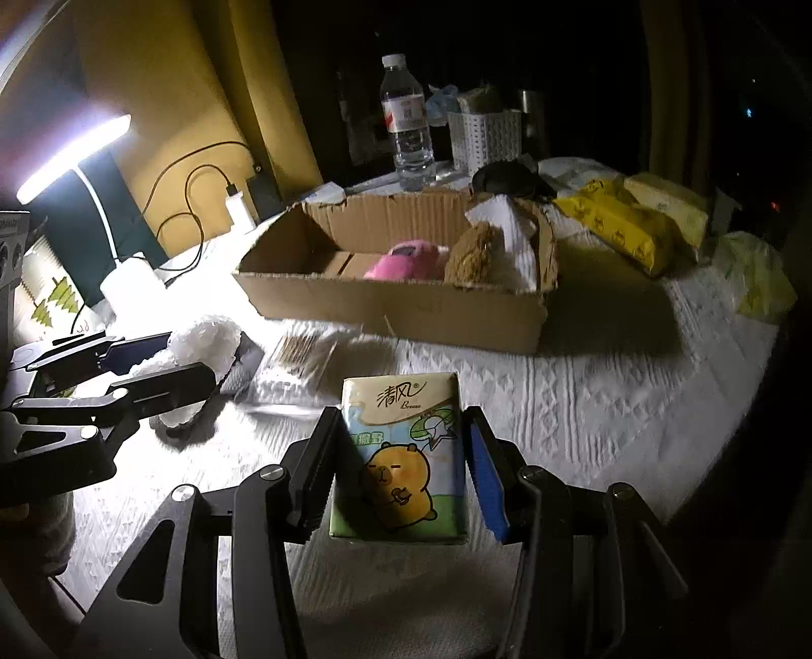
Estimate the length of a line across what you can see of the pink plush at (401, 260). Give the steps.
Actual span ≈ 5.3 cm
Edges: (378, 261), (440, 259)
Span in pixels = √((440 − 378)² + (261 − 259)²) = 62 px
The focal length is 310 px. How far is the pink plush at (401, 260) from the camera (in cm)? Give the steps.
Depth = focal length × actual span / span in pixels = 310 × 5.3 / 62 = 26.5 cm
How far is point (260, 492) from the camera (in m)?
0.066
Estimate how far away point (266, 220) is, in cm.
41.6
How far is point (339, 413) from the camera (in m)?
0.115
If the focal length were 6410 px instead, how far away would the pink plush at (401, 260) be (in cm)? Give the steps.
Depth = focal length × actual span / span in pixels = 6410 × 5.3 / 62 = 548.0 cm
